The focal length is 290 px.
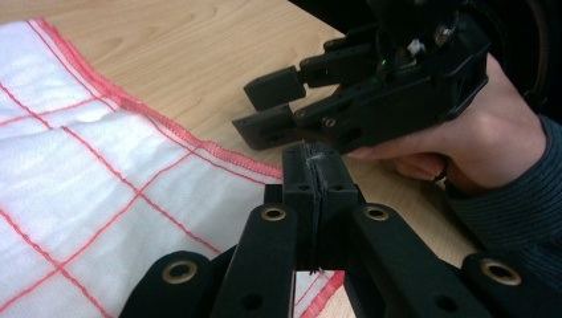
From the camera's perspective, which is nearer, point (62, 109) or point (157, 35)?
point (62, 109)

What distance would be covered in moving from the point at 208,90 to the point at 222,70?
0.099 feet

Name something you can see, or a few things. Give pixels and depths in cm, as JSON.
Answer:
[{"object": "cloth", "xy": [85, 192], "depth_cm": 15.6}]

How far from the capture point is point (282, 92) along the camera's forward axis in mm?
202

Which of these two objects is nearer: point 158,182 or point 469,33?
point 469,33

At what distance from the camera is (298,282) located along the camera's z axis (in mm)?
157

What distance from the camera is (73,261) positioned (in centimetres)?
13.6

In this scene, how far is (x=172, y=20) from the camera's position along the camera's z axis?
277 millimetres

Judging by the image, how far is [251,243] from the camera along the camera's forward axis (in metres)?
0.06

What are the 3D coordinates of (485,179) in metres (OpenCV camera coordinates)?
(0.123, 0.012, 0.169)

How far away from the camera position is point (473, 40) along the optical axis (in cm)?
12.8

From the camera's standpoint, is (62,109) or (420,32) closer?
(420,32)

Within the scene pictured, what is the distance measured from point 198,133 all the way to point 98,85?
0.08m

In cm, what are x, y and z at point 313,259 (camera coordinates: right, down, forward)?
(1.0, 2.9, 8.2)

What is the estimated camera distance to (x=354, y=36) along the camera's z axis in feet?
0.60

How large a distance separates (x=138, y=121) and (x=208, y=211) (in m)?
0.08

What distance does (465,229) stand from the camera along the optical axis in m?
0.22

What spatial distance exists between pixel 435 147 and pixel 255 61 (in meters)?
0.18
